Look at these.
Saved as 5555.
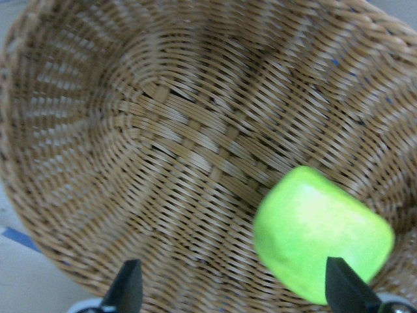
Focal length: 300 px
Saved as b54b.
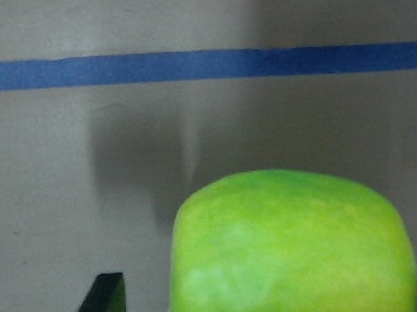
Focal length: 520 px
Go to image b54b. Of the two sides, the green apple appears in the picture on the right.
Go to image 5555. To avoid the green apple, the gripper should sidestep left.
